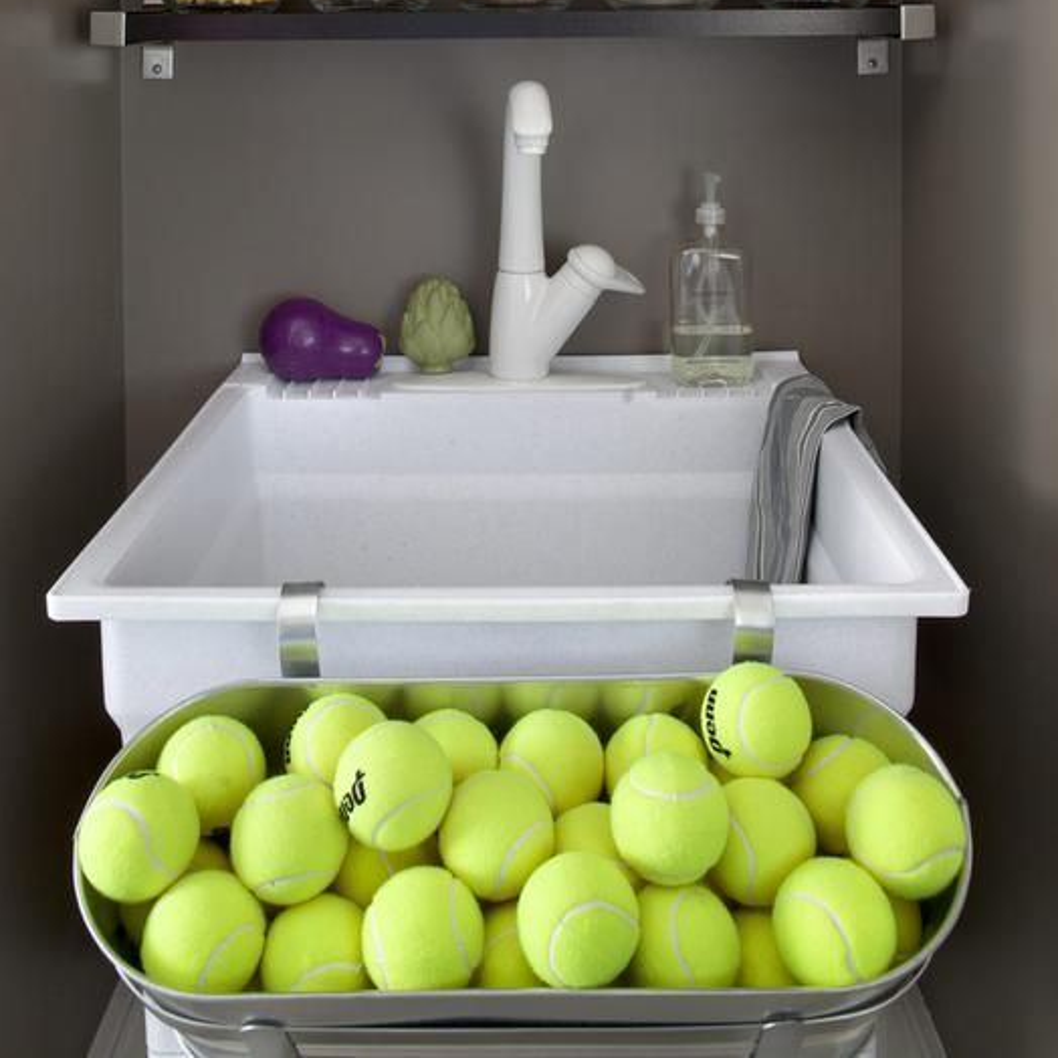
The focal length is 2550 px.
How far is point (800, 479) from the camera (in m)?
1.773
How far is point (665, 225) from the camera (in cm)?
203.5
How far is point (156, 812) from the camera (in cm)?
134.4
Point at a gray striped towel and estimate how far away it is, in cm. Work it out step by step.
Location: (794, 475)
Edges: (768, 580), (816, 378)
Size in the image = sqrt((816 - 768)^2 + (580 - 378)^2) = 208 px
Actual size: about 14.6 cm
Distance from the camera = focal length * actual size / size in the image = 2550 * 14.6 / 208 = 179.0 cm
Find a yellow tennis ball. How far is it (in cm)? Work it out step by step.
Location: (907, 830)
Edges: (873, 772), (939, 891)
Size in the image = sqrt((939 - 873)^2 + (891 - 772)^2) = 136 px
Actual size: about 7.2 cm
Distance from the camera = focal length * actual size / size in the image = 2550 * 7.2 / 136 = 135.0 cm
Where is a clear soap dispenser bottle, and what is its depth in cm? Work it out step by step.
Location: (709, 301)
Edges: (705, 172), (713, 382)
Size in the image = sqrt((713 - 705)^2 + (382 - 172)^2) = 210 px
Actual size: about 16.3 cm
Distance from the camera = focal length * actual size / size in the image = 2550 * 16.3 / 210 = 197.9 cm
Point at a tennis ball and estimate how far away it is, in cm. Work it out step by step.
Location: (138, 836)
Edges: (101, 891), (172, 780)
Size in the image = sqrt((172 - 101)^2 + (891 - 780)^2) = 132 px
Actual size: about 6.9 cm
Distance from the camera = focal length * actual size / size in the image = 2550 * 6.9 / 132 = 133.3 cm
